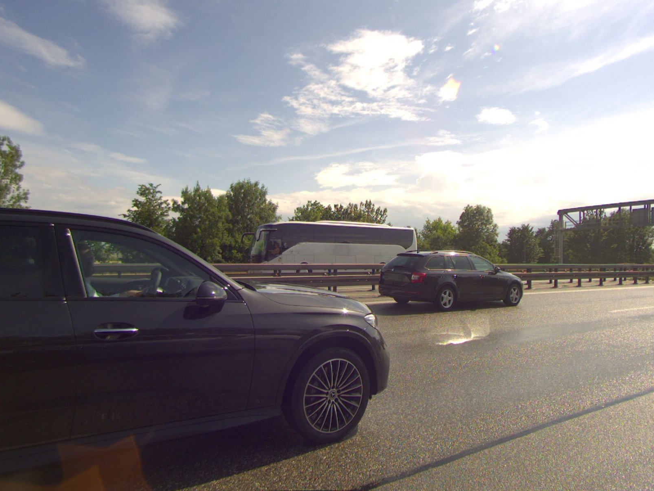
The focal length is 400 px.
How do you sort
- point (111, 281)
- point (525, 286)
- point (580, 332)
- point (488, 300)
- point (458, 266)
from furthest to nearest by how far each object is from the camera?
point (525, 286) → point (488, 300) → point (458, 266) → point (580, 332) → point (111, 281)

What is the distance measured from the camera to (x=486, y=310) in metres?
9.93

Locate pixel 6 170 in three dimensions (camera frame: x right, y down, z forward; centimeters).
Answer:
(-2480, -561, 3054)

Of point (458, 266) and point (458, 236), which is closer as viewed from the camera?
point (458, 266)

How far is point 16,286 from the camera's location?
294 centimetres

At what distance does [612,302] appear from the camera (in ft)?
39.9

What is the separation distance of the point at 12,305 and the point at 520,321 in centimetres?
843

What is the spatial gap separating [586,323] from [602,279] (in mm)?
17308

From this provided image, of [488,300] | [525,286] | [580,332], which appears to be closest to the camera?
[580,332]

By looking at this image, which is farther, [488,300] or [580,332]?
[488,300]

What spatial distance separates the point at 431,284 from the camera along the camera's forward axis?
388 inches

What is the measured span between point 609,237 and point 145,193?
73.0 m

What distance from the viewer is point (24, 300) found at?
2.94m

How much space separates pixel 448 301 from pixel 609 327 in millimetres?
3880

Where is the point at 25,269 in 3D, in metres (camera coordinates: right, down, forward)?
(-2.28, 0.17, 2.98)

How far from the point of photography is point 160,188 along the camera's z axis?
42.4m

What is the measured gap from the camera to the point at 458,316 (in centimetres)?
890

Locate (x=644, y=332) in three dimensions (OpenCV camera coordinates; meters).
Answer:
(5.94, 1.57, 7.70)

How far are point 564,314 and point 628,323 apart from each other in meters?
1.34

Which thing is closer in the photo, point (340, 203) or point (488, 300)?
point (488, 300)

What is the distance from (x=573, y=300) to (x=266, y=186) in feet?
113

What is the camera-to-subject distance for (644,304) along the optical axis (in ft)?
38.6

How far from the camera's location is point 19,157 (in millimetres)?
30108
